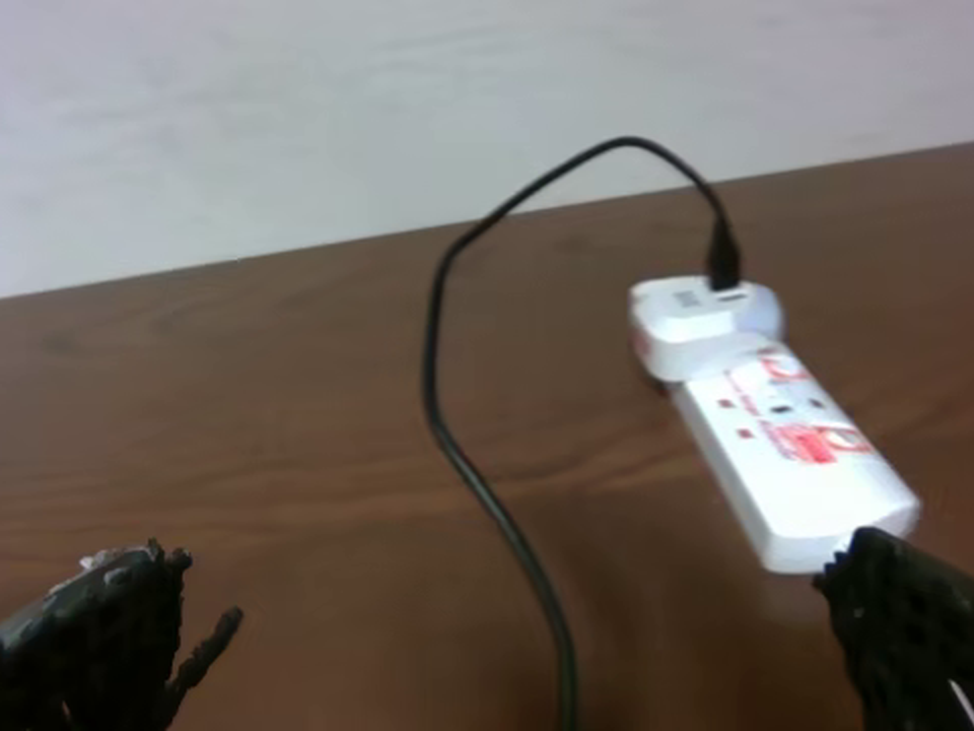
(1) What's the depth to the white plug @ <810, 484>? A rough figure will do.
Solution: 270 millimetres
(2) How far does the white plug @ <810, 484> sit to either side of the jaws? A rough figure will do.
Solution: 130 millimetres to the right
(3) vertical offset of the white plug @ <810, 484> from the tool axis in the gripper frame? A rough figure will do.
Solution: 86 millimetres down
